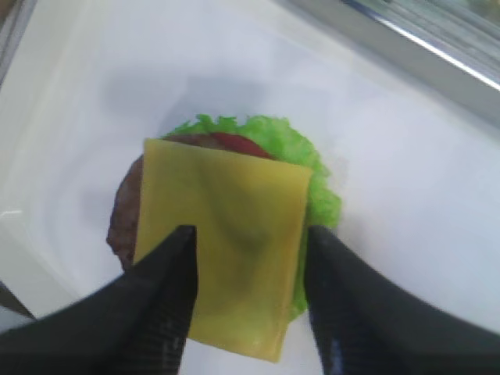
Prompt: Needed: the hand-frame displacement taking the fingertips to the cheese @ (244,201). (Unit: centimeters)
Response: left by 0.3, then up by 0.2, then forward by 5.3

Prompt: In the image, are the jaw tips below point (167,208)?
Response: yes

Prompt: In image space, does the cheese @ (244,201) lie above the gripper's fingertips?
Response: yes

